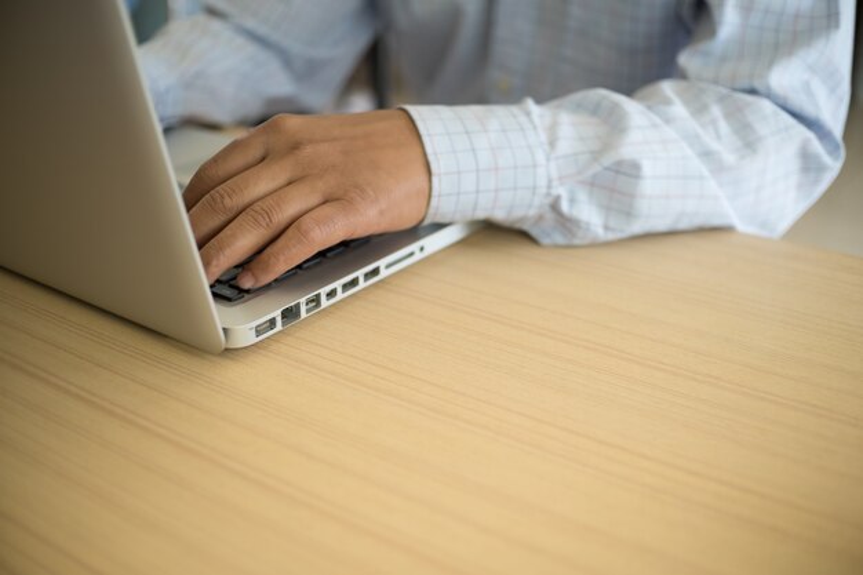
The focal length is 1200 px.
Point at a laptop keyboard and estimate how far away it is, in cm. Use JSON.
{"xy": [237, 293], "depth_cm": 65.7}
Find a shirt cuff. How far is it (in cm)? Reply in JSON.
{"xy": [484, 163], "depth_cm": 74.5}
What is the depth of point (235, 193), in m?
0.69
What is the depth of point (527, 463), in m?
0.56
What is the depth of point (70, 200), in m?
0.61
